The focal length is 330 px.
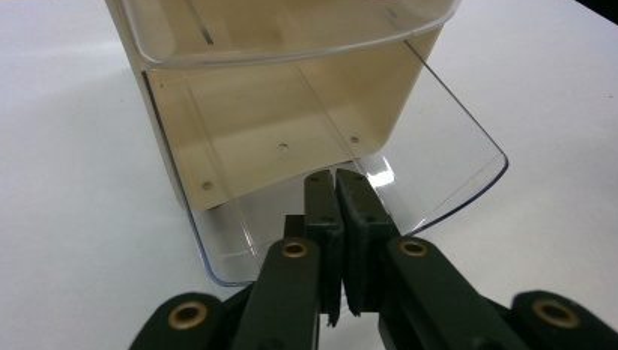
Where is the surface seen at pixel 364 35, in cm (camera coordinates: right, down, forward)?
(1.9, -4.9, 11.4)

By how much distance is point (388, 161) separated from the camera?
0.736 ft

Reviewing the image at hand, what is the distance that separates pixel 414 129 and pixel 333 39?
0.156 metres

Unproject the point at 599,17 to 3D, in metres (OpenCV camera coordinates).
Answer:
(0.371, -0.202, 0.418)

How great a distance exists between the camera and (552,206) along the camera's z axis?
0.219 m

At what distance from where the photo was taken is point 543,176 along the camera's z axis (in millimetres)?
235

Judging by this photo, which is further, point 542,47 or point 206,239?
point 542,47

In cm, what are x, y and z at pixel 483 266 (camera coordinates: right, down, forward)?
(9.9, 5.2, 18.6)

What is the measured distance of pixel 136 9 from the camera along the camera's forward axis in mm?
83

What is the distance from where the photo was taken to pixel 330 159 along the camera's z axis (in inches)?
7.73

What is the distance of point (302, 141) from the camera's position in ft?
0.663

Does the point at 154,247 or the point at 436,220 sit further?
the point at 436,220

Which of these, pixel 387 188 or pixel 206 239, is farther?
pixel 387 188

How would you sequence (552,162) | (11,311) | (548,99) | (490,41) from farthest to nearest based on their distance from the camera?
(490,41) > (548,99) > (552,162) > (11,311)

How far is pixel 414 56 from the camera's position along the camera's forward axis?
0.156 metres

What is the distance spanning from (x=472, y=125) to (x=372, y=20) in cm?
17.9

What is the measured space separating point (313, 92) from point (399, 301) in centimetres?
18.4

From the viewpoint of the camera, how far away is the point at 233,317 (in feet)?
0.199

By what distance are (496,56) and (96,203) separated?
1.201 feet

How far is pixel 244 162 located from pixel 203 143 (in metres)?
0.027

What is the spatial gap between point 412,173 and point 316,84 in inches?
3.57

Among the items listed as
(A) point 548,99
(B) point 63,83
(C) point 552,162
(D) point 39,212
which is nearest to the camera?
(D) point 39,212

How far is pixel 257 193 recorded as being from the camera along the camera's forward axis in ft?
0.631
